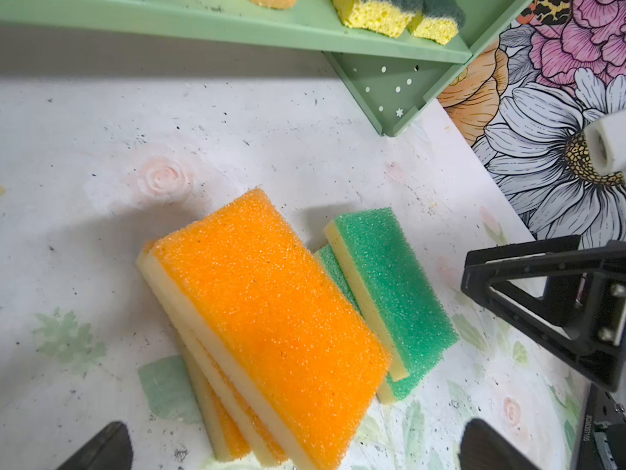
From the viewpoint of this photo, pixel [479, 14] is 356 mm away.
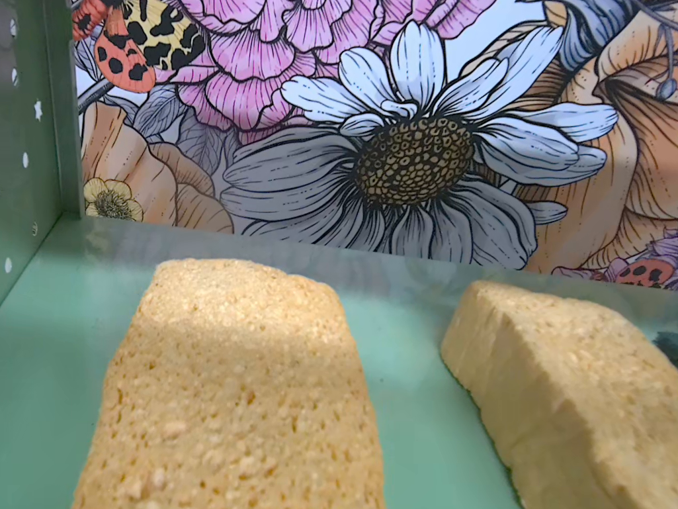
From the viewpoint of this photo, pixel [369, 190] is 453 mm away.
